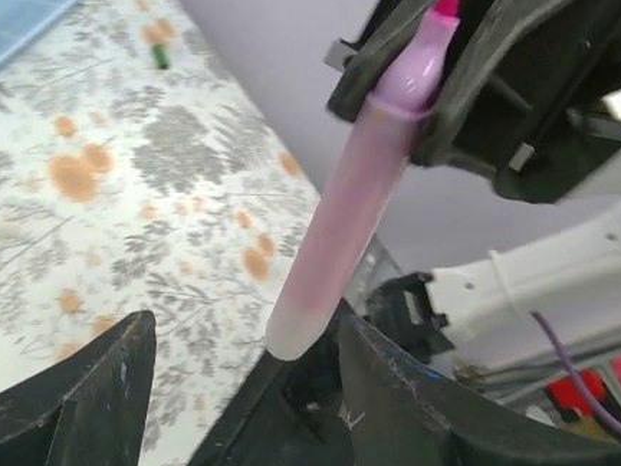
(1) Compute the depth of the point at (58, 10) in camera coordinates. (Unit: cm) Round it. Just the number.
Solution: 53
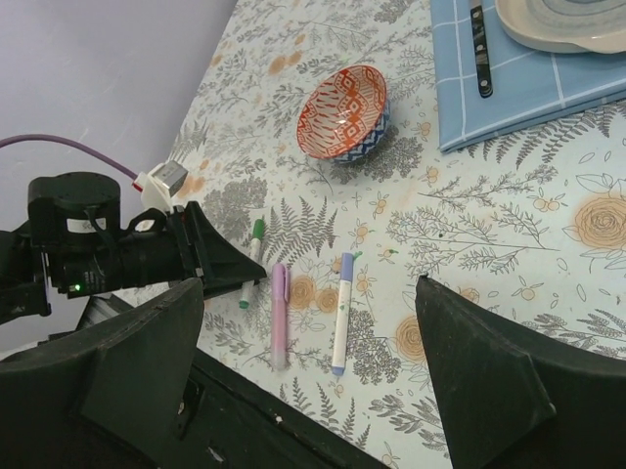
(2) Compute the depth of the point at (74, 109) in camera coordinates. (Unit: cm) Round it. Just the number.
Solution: 68
